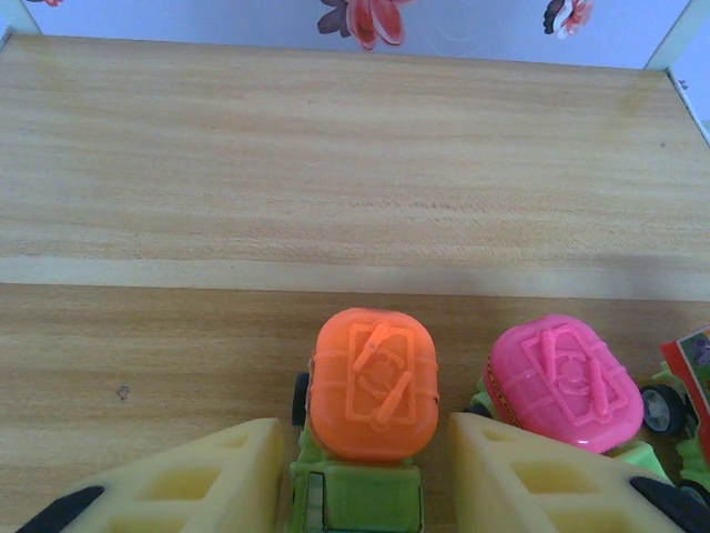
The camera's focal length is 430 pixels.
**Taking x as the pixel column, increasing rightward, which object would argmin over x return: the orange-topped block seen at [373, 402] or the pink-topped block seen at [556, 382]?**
the orange-topped block

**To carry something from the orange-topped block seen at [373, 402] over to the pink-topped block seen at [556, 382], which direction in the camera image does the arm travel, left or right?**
right

